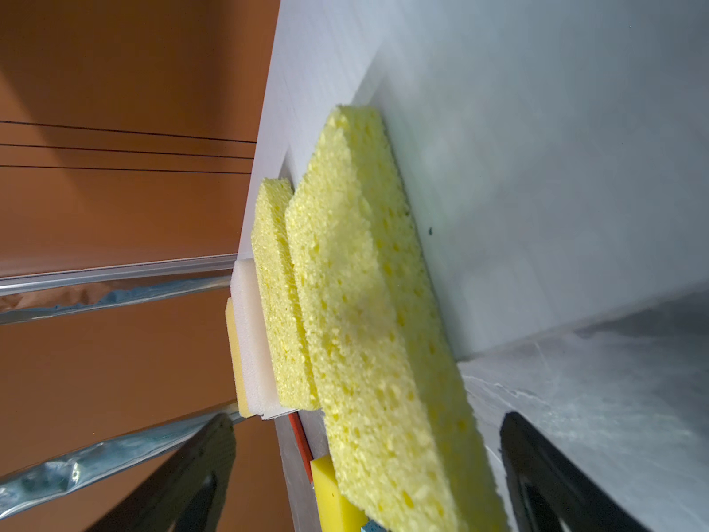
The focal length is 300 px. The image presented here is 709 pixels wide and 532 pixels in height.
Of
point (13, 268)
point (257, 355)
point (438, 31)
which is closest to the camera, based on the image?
point (438, 31)

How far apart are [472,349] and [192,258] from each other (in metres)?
0.780

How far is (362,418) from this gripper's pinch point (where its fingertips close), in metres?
0.007

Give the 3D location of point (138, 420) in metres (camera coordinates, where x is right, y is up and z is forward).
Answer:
(-0.428, -0.286, 0.620)

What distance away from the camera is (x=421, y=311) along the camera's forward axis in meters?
0.081

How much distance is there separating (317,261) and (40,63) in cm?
37.7

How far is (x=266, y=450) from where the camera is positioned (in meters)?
0.677

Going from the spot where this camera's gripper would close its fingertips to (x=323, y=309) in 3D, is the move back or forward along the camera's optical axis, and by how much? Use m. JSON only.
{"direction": "forward", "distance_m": 0.024}

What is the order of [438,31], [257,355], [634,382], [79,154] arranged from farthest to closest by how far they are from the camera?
[79,154] → [257,355] → [634,382] → [438,31]

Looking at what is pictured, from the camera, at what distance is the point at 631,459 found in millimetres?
102

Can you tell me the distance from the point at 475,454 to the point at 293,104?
170mm

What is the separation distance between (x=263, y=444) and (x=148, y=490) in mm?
707

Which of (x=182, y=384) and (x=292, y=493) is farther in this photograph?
(x=182, y=384)

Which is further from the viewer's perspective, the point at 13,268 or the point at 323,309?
the point at 13,268

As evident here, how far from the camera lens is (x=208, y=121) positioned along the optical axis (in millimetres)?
398

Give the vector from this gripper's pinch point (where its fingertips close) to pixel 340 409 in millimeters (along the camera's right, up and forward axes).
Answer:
(-8, -4, 22)

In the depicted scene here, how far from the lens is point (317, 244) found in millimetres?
116

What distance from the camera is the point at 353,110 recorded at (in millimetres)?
92

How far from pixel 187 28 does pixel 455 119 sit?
0.343 metres

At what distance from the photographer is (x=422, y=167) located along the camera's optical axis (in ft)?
0.275

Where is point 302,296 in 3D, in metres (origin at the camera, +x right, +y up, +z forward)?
(-0.024, -0.013, 0.140)

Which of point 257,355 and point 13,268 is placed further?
point 13,268

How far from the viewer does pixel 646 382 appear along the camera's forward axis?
9.6 cm

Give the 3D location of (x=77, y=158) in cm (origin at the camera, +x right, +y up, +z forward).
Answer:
(-35.8, 13.0, 39.8)

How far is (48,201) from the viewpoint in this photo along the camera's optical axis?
0.449 metres

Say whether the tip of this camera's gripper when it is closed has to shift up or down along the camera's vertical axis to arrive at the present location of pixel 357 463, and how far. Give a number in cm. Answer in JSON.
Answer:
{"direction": "down", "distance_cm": 2.0}

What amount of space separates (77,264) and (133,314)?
137 mm
